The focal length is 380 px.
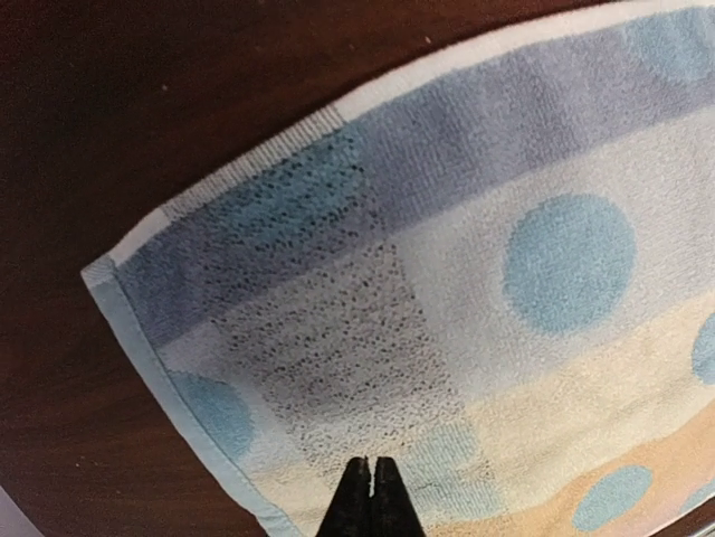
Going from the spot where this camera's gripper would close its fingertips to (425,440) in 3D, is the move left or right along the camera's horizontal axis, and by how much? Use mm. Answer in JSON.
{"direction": "right", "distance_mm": 19}

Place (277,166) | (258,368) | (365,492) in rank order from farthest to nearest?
1. (258,368)
2. (277,166)
3. (365,492)

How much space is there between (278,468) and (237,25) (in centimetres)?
15.1

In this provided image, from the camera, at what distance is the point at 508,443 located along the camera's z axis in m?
0.121

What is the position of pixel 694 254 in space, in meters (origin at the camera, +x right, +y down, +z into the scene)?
(0.114, -0.009, 0.096)

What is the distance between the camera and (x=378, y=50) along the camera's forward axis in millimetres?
87

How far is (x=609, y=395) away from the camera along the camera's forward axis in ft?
0.374

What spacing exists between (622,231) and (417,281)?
0.067 meters

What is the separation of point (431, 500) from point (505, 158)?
0.417ft

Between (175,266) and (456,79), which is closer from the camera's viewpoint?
(456,79)

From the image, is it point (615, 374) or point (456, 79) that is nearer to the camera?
point (456, 79)

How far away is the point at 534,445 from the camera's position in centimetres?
12.1

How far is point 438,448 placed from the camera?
12.2 centimetres

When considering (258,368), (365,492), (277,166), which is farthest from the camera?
(258,368)

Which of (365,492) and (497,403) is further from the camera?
(497,403)

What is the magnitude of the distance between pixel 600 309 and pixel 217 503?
17.5 centimetres

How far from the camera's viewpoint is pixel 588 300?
10.4cm

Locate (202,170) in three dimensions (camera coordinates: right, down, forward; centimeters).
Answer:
(-4.7, -3.1, 9.9)

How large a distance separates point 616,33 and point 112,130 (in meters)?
0.159

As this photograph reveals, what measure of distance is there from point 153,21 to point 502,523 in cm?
23.1

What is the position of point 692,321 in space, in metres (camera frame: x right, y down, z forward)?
(0.122, 0.016, 0.104)

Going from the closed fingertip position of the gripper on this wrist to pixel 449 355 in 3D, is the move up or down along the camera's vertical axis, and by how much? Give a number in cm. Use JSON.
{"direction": "up", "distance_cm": 3.0}

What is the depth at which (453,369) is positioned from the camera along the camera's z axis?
113 millimetres

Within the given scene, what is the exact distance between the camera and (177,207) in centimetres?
10.2

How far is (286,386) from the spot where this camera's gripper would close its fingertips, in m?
0.041

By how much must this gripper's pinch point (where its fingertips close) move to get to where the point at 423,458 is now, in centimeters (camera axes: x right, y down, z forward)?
(1.9, 1.1, 3.1)

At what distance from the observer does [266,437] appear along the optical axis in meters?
0.126
